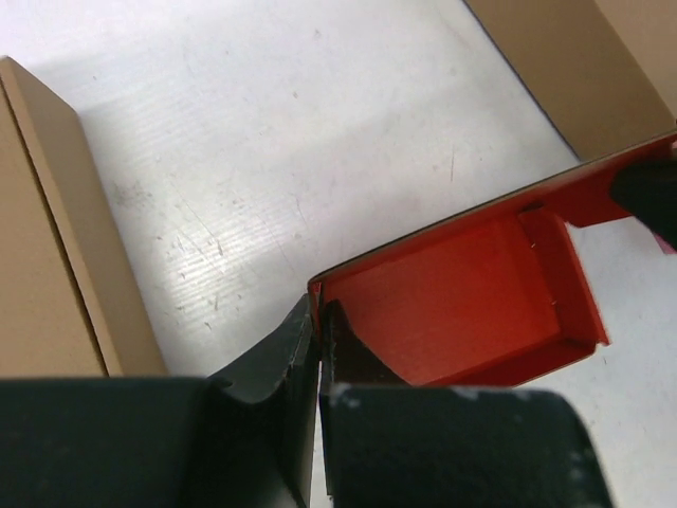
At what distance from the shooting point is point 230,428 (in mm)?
43

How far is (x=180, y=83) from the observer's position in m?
0.229

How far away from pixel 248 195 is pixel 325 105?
0.069 meters

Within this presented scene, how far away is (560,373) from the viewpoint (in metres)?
0.261

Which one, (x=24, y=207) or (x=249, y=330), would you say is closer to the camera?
(x=24, y=207)

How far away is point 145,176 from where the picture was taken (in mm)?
225

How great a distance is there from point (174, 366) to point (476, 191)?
0.204 meters

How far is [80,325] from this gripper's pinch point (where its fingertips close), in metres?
0.095

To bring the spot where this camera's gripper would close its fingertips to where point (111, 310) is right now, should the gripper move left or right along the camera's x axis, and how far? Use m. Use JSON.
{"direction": "left", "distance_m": 0.089}

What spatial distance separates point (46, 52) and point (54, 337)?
0.521 feet

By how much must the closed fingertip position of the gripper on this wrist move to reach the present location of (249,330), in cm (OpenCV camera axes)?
(-4.3, 2.3, 8.2)

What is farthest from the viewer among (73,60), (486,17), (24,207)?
(486,17)

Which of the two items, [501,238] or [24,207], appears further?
[501,238]

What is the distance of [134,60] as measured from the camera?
22.5 centimetres

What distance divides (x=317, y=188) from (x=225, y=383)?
0.179m

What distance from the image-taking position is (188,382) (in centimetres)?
3.4

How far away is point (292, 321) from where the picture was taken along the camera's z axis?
4.55 inches

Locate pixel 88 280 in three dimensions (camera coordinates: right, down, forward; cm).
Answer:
(-9.7, 0.9, 16.2)

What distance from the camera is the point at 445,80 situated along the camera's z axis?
255 millimetres

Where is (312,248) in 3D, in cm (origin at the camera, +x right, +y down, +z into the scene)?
(-1.4, -0.6, 23.8)

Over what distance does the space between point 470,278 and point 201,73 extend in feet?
0.628

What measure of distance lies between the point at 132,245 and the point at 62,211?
2.49 inches

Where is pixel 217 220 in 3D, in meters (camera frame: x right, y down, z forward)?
(-0.066, -0.021, 0.230)

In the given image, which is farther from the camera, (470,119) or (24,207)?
(470,119)

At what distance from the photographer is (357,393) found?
0.109 feet

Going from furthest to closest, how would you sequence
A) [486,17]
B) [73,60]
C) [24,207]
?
[486,17] > [73,60] > [24,207]

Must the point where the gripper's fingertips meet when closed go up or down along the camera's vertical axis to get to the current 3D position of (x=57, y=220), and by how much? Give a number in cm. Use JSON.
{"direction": "up", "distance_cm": 3.2}
